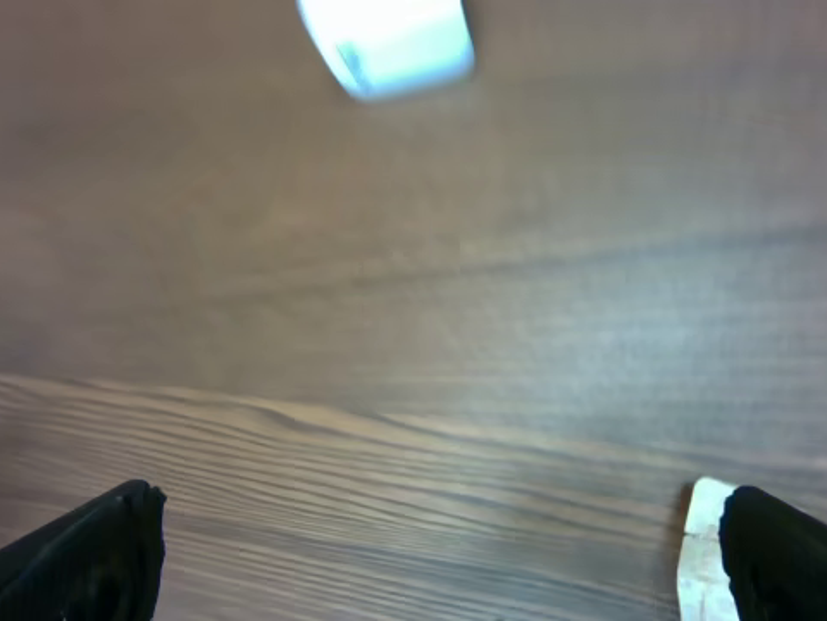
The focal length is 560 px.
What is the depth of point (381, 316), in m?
0.333
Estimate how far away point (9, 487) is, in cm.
37.0
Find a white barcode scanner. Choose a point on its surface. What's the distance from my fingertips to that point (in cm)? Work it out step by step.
Where the fingertips would meet: at (454, 513), depth ≈ 9.5 cm
White barcode scanner: at (393, 43), depth ≈ 32.6 cm
Ahead = object depth − fingertip depth = 32.6 − 9.5 = 23.1 cm
Right of the fingertips ≈ -3.6 cm
Down from the fingertips ≈ -18.9 cm
Straight-line distance = √(ahead² + right² + down²) = √(23.1² + (-3.6)² + (-18.9)²) = 30.1 cm
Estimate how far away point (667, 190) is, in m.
0.308
